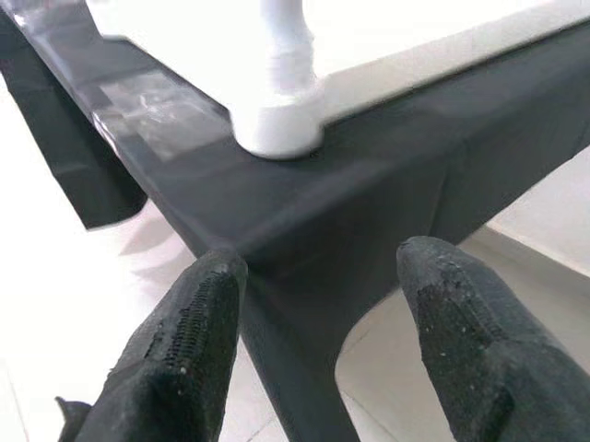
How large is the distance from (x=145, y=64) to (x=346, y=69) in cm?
18.8

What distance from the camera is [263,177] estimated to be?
15.6 cm

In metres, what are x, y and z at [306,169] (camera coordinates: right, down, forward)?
(0.003, -0.022, 0.157)

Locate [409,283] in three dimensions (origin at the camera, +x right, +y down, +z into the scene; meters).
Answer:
(0.027, 0.015, 0.090)

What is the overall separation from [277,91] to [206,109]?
0.259 ft

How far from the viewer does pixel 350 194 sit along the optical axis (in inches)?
5.74

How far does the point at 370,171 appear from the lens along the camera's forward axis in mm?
154

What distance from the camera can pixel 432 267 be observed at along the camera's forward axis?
0.079m

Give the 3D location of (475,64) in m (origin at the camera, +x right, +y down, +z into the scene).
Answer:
(0.116, -0.106, 0.244)

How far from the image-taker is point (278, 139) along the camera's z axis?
161 mm

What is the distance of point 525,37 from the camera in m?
0.259

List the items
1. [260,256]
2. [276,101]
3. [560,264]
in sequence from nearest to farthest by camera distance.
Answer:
[260,256] → [276,101] → [560,264]

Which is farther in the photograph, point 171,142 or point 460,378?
point 171,142

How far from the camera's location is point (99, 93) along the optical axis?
0.256 m

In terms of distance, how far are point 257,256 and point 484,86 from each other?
0.180m

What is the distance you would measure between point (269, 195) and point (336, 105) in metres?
0.064

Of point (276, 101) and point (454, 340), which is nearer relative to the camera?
point (454, 340)

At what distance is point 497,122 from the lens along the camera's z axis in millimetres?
197

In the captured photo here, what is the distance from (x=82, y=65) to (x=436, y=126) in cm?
29.0

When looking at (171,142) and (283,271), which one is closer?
(283,271)

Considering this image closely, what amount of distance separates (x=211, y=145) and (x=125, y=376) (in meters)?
0.136

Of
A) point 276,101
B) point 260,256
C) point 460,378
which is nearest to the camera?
point 460,378

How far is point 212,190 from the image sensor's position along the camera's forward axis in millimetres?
153
